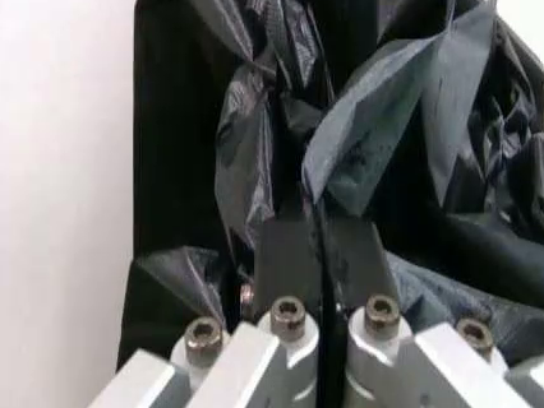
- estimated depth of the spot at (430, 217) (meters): 0.20
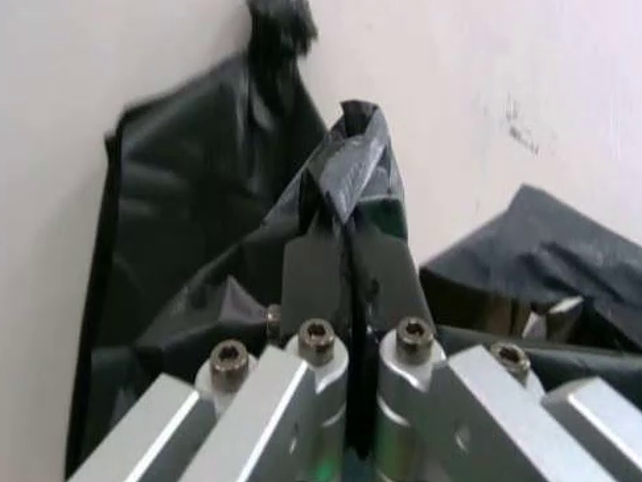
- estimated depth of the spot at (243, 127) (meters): 0.44
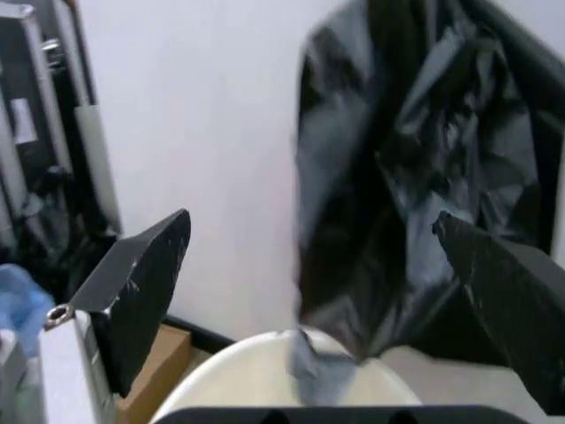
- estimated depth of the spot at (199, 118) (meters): 0.58
